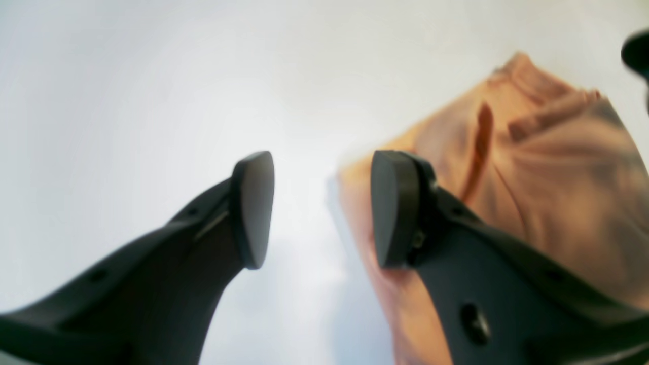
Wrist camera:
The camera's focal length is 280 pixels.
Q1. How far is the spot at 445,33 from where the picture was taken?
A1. Depth: 24.2 centimeters.

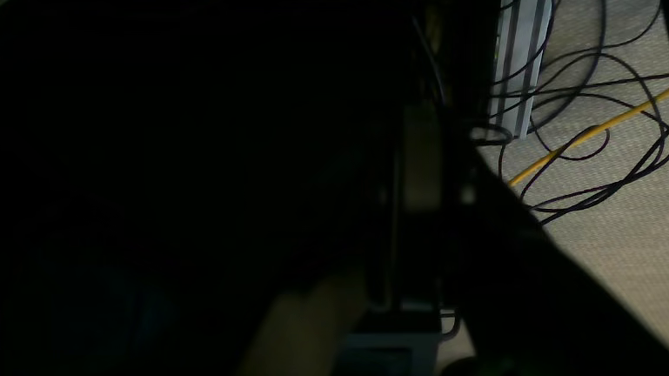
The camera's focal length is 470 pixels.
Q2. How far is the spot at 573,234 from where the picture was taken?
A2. Depth: 87.6 centimeters.

